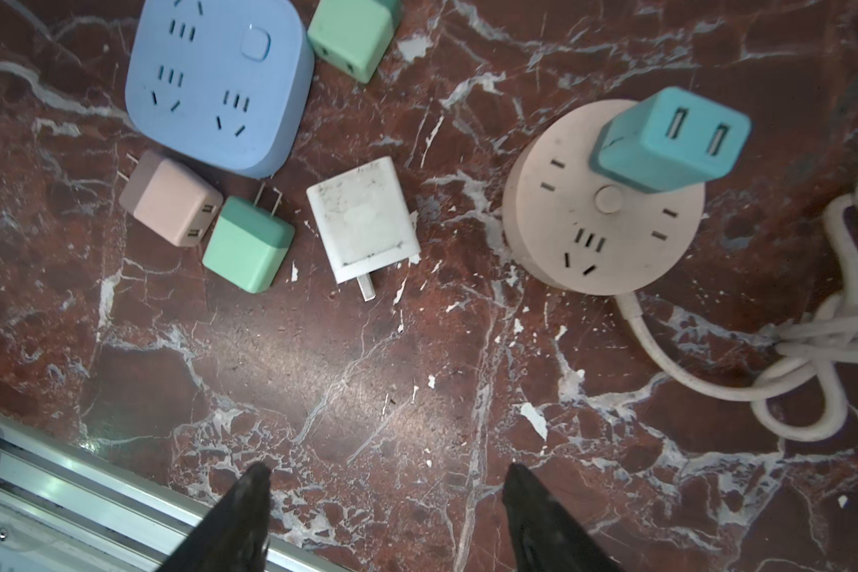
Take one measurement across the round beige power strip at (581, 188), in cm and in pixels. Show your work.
Physical size ≈ 10.0 cm
Edge pixels: (539, 137), (657, 278)
Apparent size = √((657 − 539)² + (278 − 137)²) = 184 px
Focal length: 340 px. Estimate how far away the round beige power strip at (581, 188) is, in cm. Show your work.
Depth = focal length × physical size ÷ apparent size = 340 × 10.0 ÷ 184 = 18.5 cm
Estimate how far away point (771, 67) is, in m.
0.203
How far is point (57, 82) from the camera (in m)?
0.237
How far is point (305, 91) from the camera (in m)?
0.216
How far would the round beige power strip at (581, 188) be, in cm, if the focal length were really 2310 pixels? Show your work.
Depth = focal length × physical size ÷ apparent size = 2310 × 10.0 ÷ 184 = 125.5 cm
